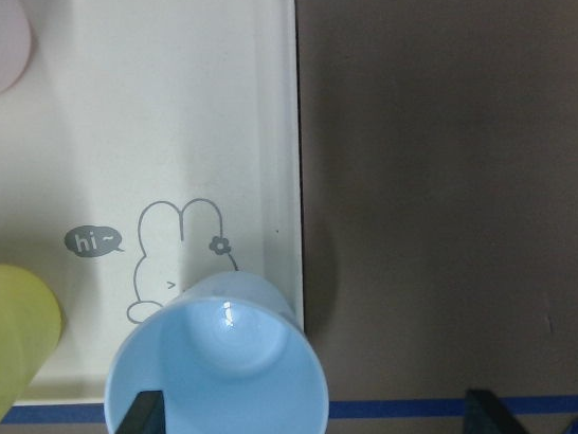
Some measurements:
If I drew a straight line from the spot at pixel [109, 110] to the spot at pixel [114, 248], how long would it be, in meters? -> 0.068
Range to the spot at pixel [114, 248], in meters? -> 0.245
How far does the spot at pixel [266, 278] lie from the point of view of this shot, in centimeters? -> 24.9
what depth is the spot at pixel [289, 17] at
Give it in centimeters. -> 22.8
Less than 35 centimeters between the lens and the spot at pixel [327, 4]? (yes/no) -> Yes.
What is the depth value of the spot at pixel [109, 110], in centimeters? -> 23.6
